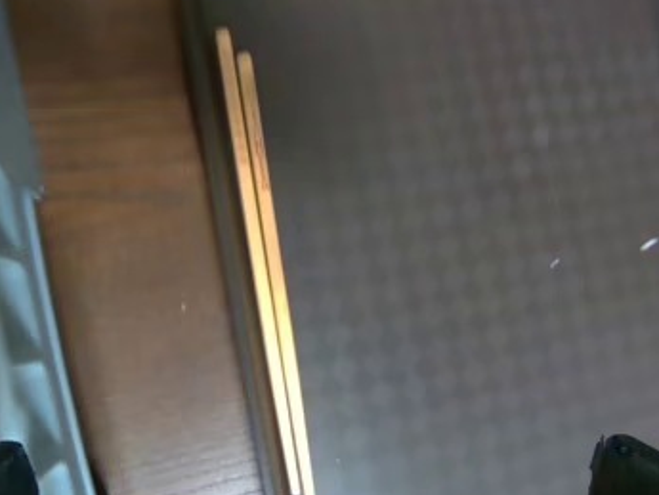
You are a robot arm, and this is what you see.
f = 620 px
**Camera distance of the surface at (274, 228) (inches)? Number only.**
12.7

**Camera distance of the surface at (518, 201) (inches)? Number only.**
14.0

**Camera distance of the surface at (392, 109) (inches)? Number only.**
13.6

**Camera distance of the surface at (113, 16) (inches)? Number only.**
12.4

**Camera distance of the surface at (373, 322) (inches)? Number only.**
13.0

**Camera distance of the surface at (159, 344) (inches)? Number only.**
12.0

